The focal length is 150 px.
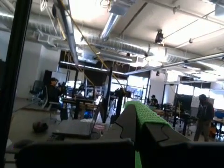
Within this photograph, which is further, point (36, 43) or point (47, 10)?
point (36, 43)

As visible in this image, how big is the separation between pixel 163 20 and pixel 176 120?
2.903m

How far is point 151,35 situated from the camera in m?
4.418

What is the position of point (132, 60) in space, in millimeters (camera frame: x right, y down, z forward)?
(743, -851, 5475)

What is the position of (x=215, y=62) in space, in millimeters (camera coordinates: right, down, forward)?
(3364, -709, 4738)

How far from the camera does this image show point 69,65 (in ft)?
17.115

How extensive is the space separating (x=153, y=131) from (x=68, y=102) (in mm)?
4074

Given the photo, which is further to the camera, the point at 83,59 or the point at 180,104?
the point at 83,59

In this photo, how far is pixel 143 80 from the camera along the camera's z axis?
17.843 feet

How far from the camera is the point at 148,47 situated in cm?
477.6

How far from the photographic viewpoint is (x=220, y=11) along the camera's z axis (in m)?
2.242

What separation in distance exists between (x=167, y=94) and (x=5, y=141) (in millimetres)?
5204

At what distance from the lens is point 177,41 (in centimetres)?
441.5

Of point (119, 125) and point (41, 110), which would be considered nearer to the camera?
point (119, 125)

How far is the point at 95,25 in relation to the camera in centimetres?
446.7

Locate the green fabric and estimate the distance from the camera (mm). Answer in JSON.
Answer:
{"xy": [147, 114], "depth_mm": 85}

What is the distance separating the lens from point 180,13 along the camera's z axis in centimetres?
320.8

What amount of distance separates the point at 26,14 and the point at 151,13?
3.415m
